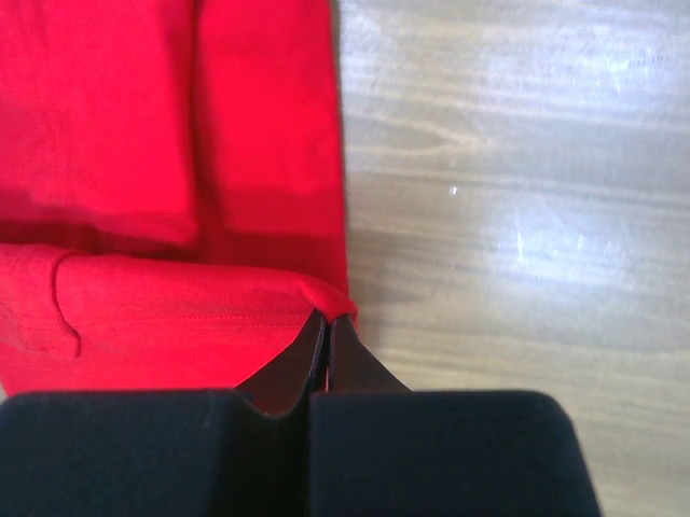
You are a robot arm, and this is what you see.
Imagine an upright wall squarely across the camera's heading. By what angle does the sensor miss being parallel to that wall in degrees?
approx. 63°
